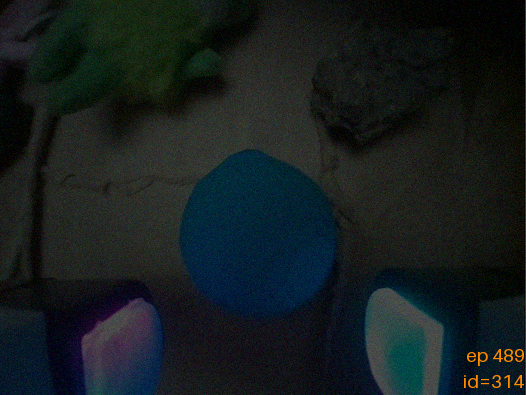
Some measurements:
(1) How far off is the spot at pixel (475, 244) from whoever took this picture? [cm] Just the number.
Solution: 9.0
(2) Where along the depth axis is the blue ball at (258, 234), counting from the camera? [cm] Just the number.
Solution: 5.7
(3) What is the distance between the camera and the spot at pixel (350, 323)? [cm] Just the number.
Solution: 8.9
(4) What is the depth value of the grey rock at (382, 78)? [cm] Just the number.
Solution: 7.1
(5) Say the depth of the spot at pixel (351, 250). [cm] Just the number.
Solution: 9.0
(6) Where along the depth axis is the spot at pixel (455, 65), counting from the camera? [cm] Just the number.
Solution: 8.7
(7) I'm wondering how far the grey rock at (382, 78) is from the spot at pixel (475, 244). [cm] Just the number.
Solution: 6.8
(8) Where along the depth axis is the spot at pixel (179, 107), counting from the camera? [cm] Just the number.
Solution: 9.5
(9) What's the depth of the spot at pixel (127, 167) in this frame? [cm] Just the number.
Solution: 9.4
